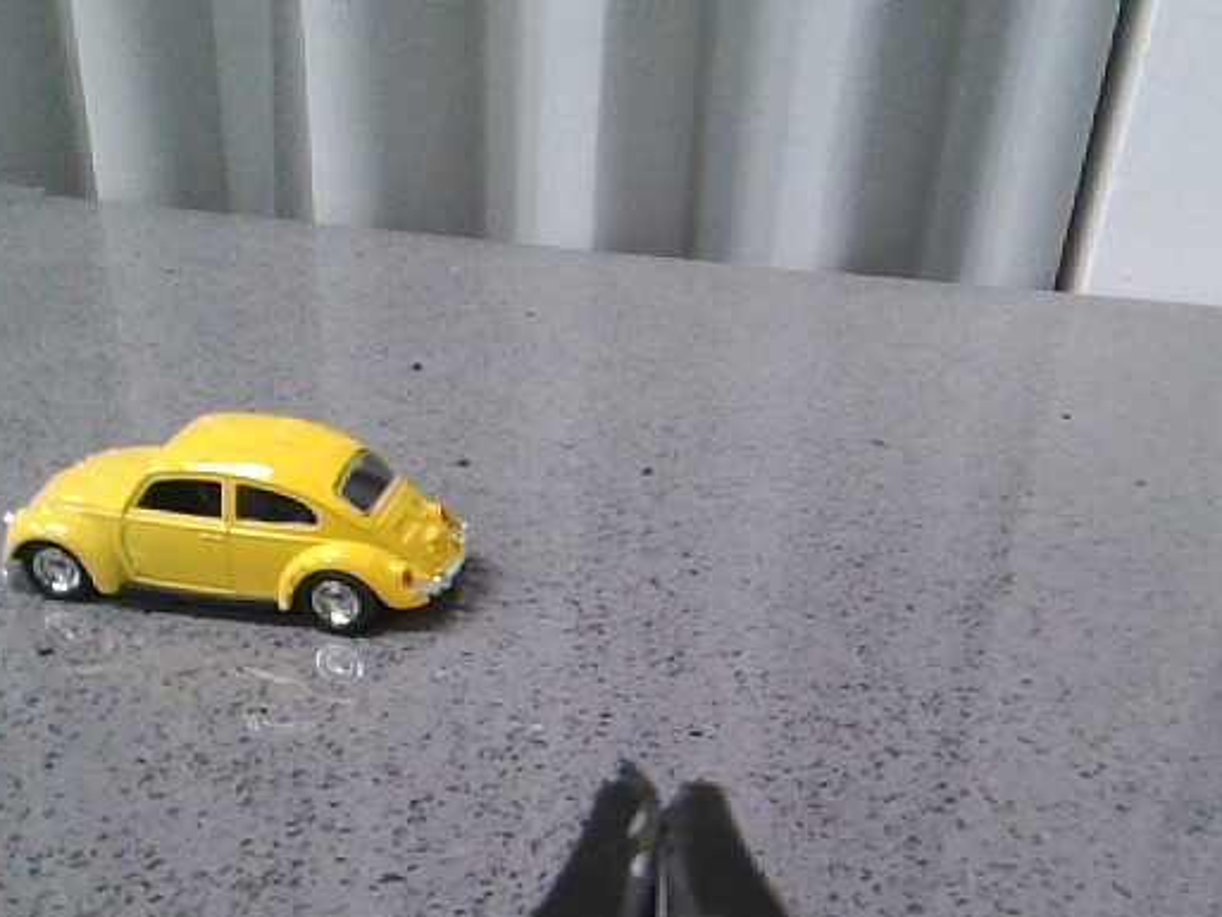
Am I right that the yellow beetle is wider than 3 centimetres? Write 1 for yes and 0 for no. 1
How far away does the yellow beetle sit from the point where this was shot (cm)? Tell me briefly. About 27.3 centimetres from the camera.
